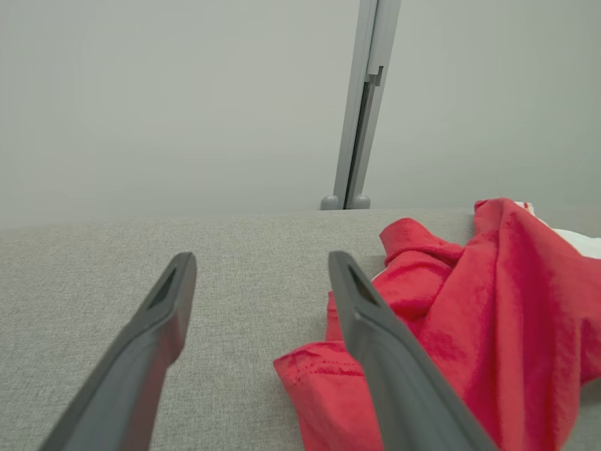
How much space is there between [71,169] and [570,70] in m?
1.036

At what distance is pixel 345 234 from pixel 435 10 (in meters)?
0.503

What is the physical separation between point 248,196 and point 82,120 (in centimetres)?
35.7

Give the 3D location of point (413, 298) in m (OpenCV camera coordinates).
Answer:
(0.071, 0.047, 0.217)

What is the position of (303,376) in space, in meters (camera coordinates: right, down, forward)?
(0.002, 0.074, 0.161)

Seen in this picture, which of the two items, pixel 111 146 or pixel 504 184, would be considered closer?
pixel 111 146

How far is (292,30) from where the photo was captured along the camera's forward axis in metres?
0.599

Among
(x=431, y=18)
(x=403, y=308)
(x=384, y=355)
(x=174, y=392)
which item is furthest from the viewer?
(x=431, y=18)

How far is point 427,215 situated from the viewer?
439 millimetres

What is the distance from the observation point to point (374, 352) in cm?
7.4

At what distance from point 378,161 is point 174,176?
0.442m

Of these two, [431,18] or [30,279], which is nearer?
[30,279]

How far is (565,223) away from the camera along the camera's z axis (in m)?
0.444

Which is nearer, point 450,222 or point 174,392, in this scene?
point 174,392

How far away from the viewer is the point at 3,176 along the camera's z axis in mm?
622

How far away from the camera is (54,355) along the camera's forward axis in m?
0.205

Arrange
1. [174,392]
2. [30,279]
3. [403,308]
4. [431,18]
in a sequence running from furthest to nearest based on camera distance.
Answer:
[431,18], [30,279], [403,308], [174,392]

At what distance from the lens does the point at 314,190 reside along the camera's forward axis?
77.0cm

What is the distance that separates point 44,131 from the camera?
59.8 cm

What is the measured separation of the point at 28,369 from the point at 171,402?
0.102 metres

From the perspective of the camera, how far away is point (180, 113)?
631 millimetres

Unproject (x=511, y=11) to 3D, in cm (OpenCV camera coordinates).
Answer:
(38.5, -39.2, 64.1)

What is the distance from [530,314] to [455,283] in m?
0.043
